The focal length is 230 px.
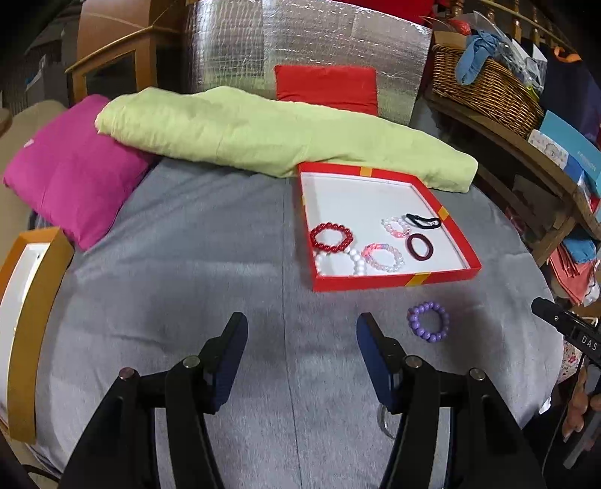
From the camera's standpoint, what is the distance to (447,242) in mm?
344

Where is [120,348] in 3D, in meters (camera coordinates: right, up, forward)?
(-0.202, -0.101, 0.186)

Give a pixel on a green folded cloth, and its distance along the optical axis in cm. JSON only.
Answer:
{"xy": [262, 134], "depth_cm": 36.4}

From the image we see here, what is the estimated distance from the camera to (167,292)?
24.3cm

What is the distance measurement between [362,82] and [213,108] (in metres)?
0.657

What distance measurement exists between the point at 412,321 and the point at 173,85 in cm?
112.6

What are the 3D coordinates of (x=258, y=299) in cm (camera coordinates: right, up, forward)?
(-4.7, -4.7, 25.3)

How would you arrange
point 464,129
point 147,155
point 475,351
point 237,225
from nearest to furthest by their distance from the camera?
point 475,351, point 237,225, point 147,155, point 464,129

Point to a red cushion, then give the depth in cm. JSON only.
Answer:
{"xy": [326, 88], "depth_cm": 71.2}

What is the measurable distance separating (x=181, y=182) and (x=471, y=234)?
60.2 cm

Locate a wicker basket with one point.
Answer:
(484, 86)

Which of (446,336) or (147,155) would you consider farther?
(147,155)

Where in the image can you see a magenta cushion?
[71,169]

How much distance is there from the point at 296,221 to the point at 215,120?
243mm

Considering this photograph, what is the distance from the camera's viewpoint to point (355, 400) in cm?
18.6

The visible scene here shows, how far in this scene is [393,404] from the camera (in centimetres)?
6.0

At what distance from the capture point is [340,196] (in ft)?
1.295

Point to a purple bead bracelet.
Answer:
(428,321)

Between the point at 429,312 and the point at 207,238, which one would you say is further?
the point at 207,238

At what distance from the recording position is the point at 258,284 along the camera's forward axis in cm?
26.7

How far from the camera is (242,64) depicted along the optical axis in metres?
0.671

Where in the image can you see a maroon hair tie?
[419, 246]

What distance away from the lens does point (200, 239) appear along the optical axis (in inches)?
11.96
